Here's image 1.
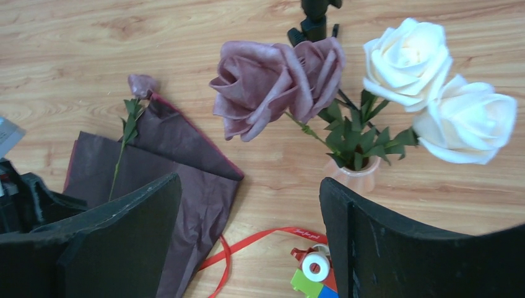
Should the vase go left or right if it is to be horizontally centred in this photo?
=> left
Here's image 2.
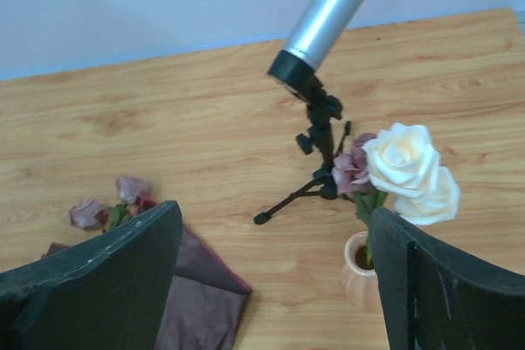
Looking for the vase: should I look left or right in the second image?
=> right
